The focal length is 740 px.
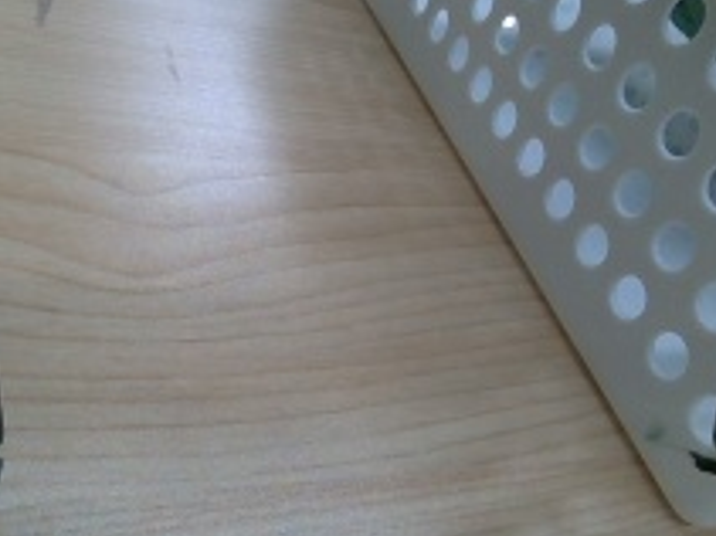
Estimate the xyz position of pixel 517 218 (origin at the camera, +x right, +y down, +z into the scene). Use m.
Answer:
(0.042, -0.013, 0.203)

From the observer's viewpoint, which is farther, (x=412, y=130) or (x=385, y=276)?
(x=412, y=130)

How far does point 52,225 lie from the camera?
0.151 meters

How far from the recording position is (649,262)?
16.8 cm

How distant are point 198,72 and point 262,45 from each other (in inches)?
1.19

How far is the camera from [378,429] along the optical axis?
148mm

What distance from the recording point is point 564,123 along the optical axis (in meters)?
0.190

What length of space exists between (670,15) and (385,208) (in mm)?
77

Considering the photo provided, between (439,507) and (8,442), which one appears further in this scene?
(439,507)

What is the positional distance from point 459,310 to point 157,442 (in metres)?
0.083

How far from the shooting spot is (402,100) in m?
0.238

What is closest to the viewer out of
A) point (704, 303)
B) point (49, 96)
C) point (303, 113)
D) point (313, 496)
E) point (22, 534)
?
point (22, 534)

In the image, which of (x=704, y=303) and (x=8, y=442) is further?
(x=704, y=303)

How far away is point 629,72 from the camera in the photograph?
174 mm

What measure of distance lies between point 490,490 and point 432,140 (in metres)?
0.115

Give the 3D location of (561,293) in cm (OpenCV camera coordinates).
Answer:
(5.0, 0.6, 18.9)

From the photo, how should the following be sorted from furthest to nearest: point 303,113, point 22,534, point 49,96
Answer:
point 303,113 > point 49,96 > point 22,534

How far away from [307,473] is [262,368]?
0.024m

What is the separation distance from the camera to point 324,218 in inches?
7.29

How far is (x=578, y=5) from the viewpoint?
0.187 metres

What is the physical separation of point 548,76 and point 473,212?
0.132 ft

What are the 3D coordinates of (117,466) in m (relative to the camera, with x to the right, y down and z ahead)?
(-0.041, 0.034, 0.121)

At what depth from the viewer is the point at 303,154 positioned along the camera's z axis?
20.0 centimetres
